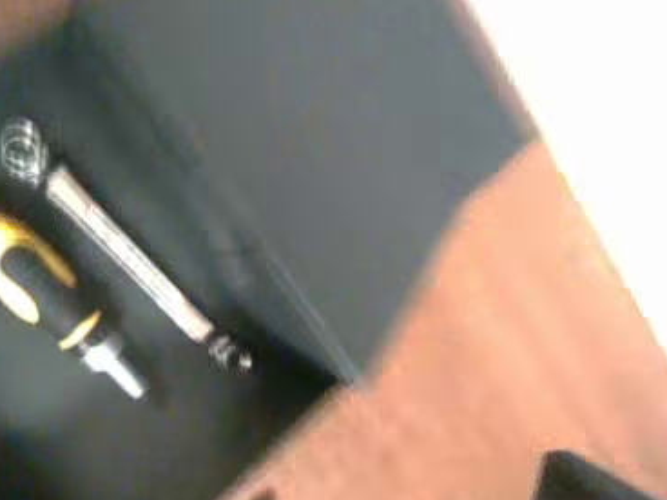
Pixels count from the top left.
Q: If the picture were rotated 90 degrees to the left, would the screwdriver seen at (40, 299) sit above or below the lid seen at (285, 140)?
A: Below
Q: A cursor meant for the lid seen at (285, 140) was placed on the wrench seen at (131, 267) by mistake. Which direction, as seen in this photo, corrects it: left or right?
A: Right
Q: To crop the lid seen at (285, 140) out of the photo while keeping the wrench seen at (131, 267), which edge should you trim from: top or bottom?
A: Top
